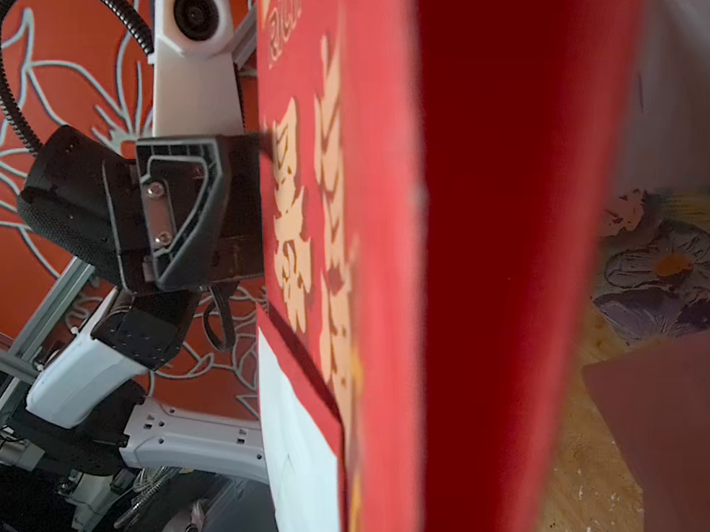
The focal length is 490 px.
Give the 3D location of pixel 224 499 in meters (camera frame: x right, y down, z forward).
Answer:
(-0.247, 0.409, 0.881)

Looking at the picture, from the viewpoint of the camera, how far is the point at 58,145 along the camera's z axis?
0.296 m

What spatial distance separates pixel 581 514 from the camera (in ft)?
1.431

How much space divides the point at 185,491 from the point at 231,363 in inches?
10.96

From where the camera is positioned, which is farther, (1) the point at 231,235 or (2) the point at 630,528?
(2) the point at 630,528

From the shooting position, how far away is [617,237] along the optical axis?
0.876 ft

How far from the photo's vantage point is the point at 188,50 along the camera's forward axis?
24.0 centimetres

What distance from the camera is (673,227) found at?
0.844 ft

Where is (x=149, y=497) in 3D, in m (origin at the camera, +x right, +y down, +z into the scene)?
(-0.407, 0.428, 0.925)

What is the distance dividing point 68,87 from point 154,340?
41.0cm

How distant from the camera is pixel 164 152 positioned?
0.236 meters

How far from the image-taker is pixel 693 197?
0.792 ft

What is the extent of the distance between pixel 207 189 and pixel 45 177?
0.141 metres

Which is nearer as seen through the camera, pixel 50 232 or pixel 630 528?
pixel 50 232

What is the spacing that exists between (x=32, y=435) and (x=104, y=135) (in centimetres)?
37.0

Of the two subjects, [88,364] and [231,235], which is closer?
[231,235]

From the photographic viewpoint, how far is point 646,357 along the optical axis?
20.3cm

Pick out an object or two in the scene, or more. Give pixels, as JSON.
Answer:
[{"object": "bag", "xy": [379, 249]}]
